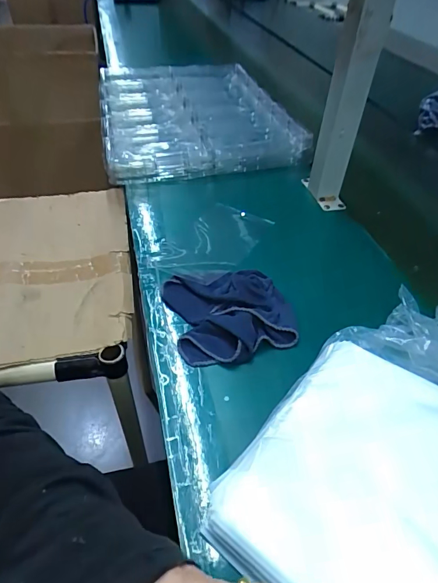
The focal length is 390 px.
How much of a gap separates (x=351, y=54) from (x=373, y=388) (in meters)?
0.431

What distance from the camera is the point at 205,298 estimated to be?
0.468m

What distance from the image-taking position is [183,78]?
1.015 metres

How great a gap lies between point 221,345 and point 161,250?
0.194 meters

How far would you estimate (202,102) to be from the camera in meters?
0.864

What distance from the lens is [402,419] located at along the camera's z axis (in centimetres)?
32.0

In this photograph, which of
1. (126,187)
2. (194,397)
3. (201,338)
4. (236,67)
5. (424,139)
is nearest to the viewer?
(194,397)

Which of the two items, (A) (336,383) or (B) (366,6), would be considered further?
(B) (366,6)

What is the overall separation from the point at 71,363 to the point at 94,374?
30 mm

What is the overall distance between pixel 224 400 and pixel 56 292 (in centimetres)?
30.1

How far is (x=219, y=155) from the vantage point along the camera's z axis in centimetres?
68.3

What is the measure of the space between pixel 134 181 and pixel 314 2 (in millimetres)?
2413

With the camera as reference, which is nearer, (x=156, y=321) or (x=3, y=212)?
(x=156, y=321)

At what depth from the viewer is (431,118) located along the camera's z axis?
0.862 m

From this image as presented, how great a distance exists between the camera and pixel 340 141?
56.9cm

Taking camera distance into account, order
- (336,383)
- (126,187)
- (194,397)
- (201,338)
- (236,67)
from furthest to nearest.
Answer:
(236,67), (126,187), (201,338), (194,397), (336,383)

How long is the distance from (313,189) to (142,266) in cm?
32.1

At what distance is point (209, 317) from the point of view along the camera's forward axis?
17.43 inches

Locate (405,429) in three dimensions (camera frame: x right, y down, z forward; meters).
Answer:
(0.152, 0.112, 0.315)

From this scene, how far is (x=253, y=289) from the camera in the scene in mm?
465

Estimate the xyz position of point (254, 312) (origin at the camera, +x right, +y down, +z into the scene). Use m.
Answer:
(0.041, 0.023, 0.440)

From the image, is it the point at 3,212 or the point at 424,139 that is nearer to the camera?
the point at 3,212

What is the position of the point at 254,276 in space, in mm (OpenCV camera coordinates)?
(44, -18, 472)
